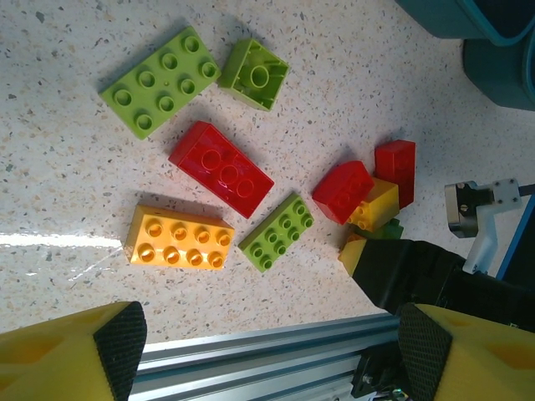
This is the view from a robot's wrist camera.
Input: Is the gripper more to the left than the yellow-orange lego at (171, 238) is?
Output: nope
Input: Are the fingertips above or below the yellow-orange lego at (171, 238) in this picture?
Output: below
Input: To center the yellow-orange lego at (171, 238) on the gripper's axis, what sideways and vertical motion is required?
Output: left by 0.062 meters / down by 0.039 meters
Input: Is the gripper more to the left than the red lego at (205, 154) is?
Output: nope
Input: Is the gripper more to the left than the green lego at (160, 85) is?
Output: nope
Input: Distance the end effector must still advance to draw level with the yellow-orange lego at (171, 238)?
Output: 0.099 meters
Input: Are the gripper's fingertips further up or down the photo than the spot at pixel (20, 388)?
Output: up
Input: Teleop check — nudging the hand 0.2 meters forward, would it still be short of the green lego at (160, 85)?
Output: nope
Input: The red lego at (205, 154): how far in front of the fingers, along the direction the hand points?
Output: 0.117 meters
